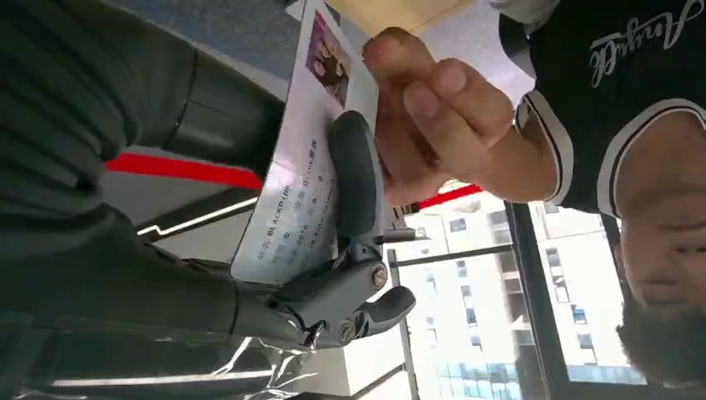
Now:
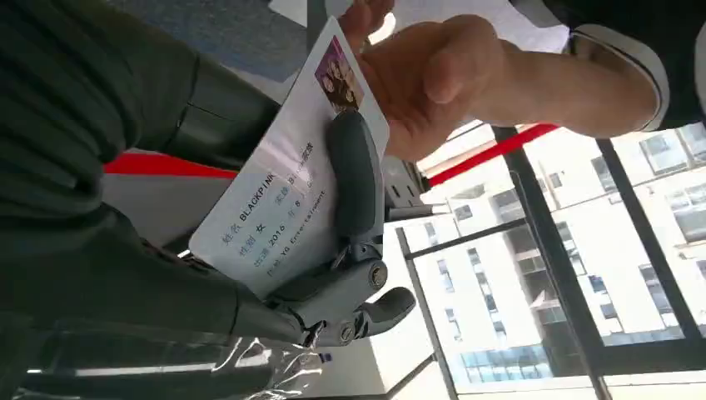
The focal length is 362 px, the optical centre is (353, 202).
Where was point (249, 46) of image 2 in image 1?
[262, 43]
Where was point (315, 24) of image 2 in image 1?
hidden
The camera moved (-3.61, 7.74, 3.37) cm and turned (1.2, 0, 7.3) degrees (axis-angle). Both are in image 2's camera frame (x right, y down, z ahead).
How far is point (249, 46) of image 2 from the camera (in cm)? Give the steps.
Match in image 1: (262, 43)
Lens distortion: small
With the camera's turn undone = (262, 43) rotated by (-1.2, 0, -7.3) degrees = (244, 65)
Shift in y = 65 − 46 = 19 px
Pixels from centre = 65 − 202 = -137 px
Depth = (focal length × move down − pixels from centre × move ahead) / shift = (362 × 7.74 − (-137) × 3.37) / 19 = (2801.88 − (-461.69)) / 19 = 3263.57 / 19 = 171.8 cm
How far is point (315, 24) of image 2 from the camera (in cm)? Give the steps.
Match in image 1: hidden, so can't triangulate
Depth ≈ 138.2 cm
